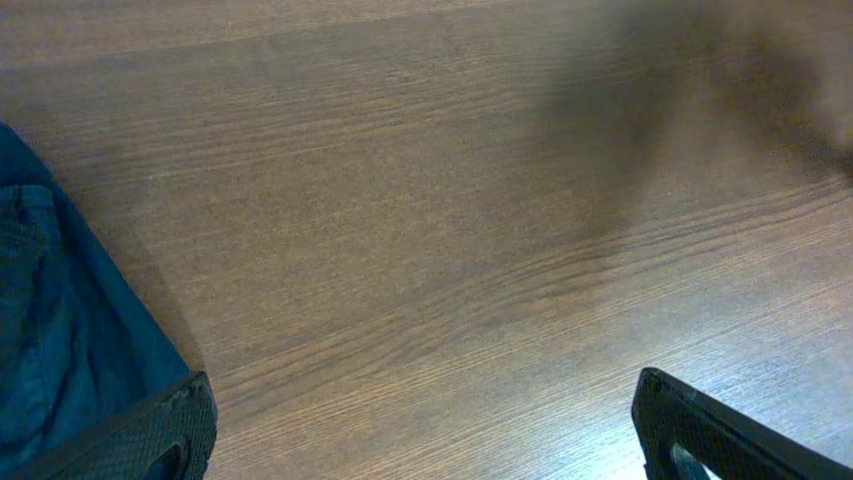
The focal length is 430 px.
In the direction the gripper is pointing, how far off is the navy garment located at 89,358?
That'd be 11.4 cm.
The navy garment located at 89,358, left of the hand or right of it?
Left, judging by the image.
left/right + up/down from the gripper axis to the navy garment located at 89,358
The gripper should go 18.7 cm left and 9.1 cm down.
